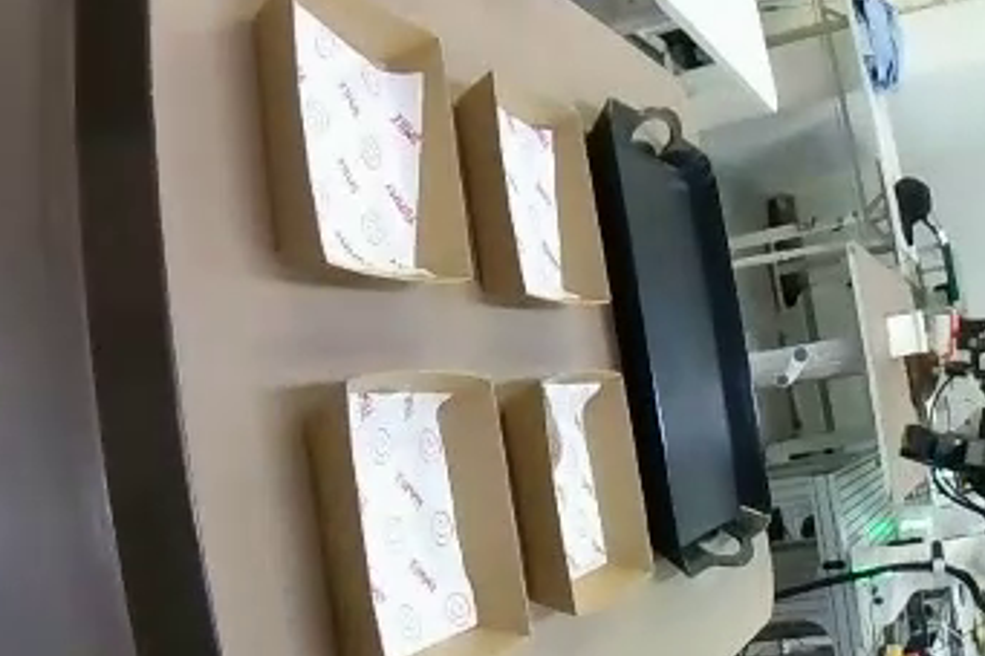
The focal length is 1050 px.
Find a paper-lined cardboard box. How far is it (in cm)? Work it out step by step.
Location: (593, 434)
Edges: (558, 376), (596, 607)
Size in the image = sqrt((596 - 558)^2 + (607 - 376)^2) = 234 px
Real size: about 15.0 cm
Depth = focal length * real size / size in the image = 1050 * 15.0 / 234 = 67.3 cm
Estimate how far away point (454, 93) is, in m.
0.63
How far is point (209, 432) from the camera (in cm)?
39.4
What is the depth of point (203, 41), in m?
0.42
